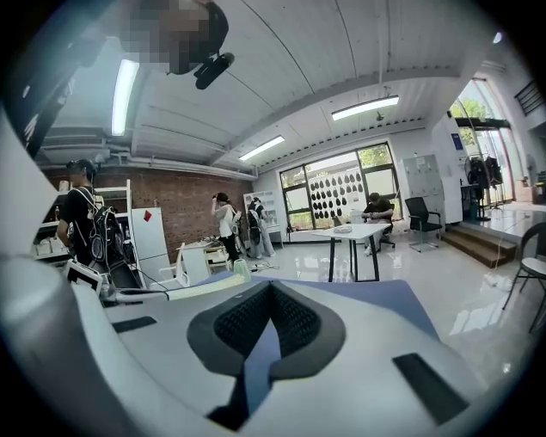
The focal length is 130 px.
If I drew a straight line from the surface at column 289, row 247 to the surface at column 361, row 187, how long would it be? 3.06 metres
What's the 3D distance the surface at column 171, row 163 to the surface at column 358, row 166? 5.21 metres
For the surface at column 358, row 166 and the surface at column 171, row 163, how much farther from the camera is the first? 1.10 metres
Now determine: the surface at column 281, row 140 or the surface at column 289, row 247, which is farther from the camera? the surface at column 289, row 247
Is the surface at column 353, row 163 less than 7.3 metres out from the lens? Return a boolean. true
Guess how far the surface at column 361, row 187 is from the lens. 3.59 metres
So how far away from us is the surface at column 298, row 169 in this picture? 4.61 metres
